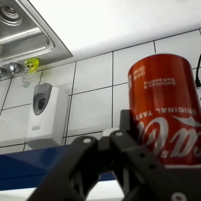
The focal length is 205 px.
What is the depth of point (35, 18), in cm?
82.5
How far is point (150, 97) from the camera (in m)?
0.145
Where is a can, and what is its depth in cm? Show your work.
Position in the image: (165, 91)
Opposite edges: (132, 118), (199, 105)
Size in the image = √((199 − 132)² + (118 − 105)²) = 68 px
Actual size ≈ 5.0 cm
Distance from the camera = focal length × actual size / size in the image = 205 × 5.0 / 68 = 15.1 cm
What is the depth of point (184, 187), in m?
0.074
